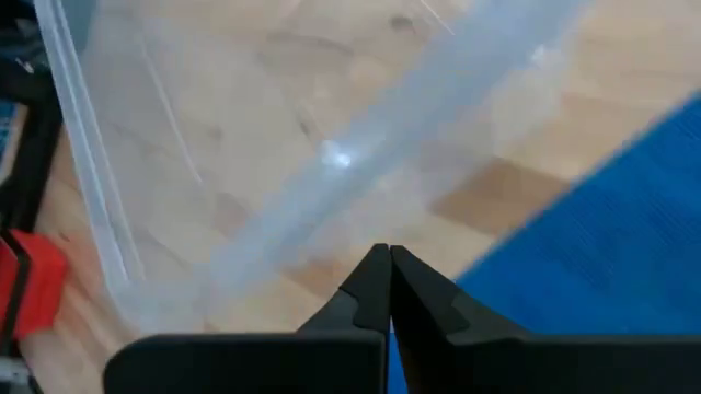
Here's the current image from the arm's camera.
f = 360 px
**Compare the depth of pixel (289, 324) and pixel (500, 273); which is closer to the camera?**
Pixel (500, 273) is the nearer one.

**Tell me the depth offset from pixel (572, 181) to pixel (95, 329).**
Roughly 22.9 cm farther from the camera.

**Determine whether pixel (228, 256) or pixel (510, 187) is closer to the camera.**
Looks like pixel (510, 187).

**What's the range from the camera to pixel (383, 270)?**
Around 8.5 cm.

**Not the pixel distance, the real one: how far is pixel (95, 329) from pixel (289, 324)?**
Approximately 30.2 cm.

